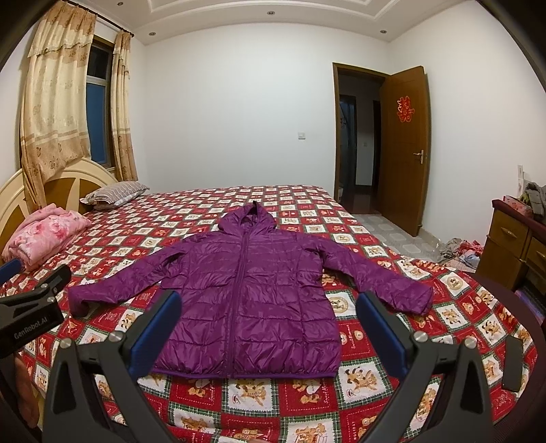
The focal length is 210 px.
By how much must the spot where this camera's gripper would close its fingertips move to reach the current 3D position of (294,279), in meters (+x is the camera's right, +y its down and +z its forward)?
(0.067, 0.081, 0.380)

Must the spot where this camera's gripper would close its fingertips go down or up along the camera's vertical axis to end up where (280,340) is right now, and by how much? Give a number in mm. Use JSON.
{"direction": "down", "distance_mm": 153}

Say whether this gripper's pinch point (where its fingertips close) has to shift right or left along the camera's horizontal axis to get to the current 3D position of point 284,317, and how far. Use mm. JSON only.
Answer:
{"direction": "right", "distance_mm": 34}

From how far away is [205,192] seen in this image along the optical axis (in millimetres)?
1571

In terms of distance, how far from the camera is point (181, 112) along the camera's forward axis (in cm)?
206.4

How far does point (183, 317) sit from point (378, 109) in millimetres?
4758

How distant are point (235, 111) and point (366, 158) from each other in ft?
10.158

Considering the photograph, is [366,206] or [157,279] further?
[366,206]

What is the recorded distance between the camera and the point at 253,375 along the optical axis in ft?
0.941

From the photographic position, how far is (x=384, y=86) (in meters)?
2.016

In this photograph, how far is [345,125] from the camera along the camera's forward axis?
142.09 inches

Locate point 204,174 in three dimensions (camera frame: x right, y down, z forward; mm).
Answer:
(-755, -712, 2405)

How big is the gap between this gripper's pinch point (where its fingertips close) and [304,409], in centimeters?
27.3

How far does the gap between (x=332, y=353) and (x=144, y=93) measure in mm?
3037

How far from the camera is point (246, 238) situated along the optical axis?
2.401ft

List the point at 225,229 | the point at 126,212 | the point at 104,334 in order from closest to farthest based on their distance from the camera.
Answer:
the point at 104,334 → the point at 225,229 → the point at 126,212

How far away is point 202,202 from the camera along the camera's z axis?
1264 mm

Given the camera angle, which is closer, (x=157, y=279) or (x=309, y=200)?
(x=157, y=279)

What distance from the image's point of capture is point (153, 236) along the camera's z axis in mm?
818

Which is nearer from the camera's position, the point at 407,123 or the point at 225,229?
the point at 225,229

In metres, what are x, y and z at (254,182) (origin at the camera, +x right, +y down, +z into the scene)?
(-0.152, -0.610, 2.491)

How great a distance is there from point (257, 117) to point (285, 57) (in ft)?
2.925

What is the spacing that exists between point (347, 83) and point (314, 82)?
6.739 ft

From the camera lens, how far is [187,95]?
1986mm

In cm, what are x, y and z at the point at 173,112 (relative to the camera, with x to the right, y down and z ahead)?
(-113.7, -145.9, 205.1)

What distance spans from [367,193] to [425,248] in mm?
2612

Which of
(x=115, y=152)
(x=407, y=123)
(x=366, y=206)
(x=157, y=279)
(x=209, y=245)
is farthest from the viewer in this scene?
(x=366, y=206)
